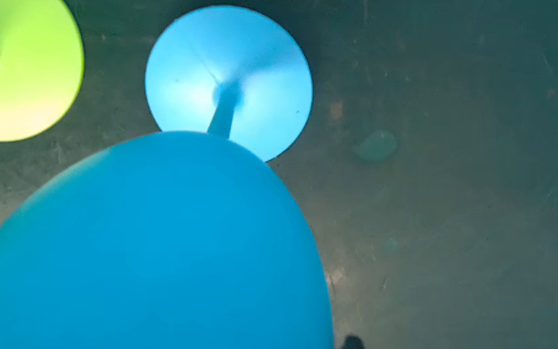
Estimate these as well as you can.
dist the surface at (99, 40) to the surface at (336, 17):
0.11 m
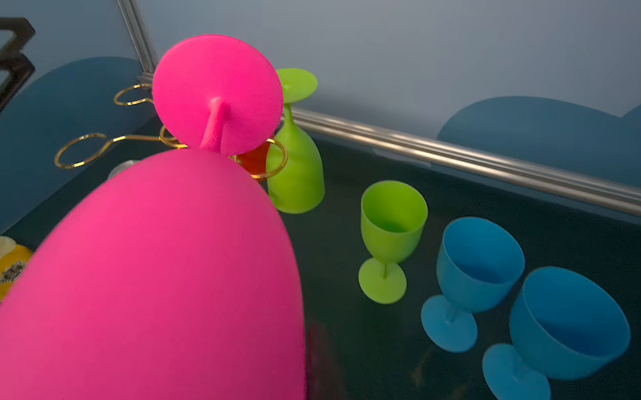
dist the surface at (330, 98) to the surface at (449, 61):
0.25 m
